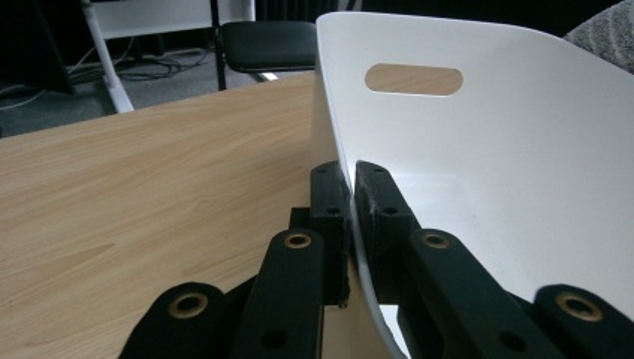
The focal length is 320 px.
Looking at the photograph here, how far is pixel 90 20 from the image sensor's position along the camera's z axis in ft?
4.557

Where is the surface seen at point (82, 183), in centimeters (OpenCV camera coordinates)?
(-20.9, 0.3, 28.9)

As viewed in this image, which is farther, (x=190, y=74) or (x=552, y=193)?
(x=190, y=74)

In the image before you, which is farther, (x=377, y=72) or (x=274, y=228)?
(x=377, y=72)

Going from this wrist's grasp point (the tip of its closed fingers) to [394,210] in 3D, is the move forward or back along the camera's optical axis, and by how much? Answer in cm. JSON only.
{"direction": "back", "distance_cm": 3.4}

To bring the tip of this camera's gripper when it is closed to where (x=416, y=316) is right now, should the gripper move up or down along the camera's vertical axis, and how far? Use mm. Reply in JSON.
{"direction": "down", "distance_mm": 23}

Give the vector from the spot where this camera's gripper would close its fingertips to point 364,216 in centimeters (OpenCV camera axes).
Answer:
(0.2, 0.3, -2.8)

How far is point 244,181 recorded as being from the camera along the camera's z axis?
0.307m

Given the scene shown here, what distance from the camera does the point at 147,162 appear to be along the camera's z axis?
0.317 m

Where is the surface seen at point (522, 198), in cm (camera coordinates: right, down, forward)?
(17.1, 1.6, 26.6)

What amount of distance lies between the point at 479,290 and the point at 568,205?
23.5 centimetres

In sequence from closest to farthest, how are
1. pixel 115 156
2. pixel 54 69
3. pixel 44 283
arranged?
pixel 44 283 < pixel 115 156 < pixel 54 69

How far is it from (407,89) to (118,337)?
1.515 ft

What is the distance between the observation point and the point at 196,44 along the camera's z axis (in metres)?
2.090

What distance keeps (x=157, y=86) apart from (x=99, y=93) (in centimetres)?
27.2

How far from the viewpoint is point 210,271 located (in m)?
0.233

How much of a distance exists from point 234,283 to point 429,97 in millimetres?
220

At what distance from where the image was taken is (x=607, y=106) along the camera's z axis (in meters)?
0.213

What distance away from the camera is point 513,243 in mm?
261

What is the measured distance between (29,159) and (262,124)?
0.229 m

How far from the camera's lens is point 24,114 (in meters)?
1.423

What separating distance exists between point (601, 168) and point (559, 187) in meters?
0.030

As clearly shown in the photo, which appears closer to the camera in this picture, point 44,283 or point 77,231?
point 44,283

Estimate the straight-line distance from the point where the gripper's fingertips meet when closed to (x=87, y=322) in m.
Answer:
0.194

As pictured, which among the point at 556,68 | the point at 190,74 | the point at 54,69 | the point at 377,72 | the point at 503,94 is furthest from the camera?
the point at 190,74

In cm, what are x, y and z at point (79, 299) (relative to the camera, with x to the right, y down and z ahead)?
(-15.4, 7.9, 21.0)

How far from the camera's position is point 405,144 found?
30.5 cm
